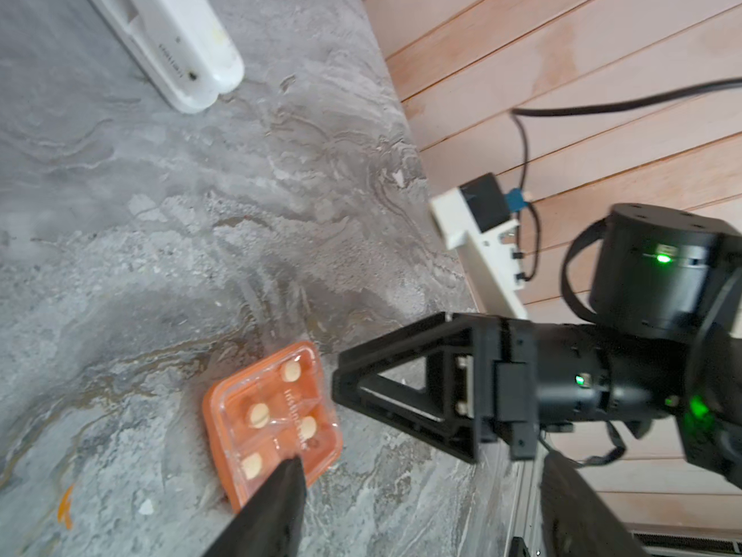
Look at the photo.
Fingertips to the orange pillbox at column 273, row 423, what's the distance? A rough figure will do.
14 centimetres
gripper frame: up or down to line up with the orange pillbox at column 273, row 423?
down
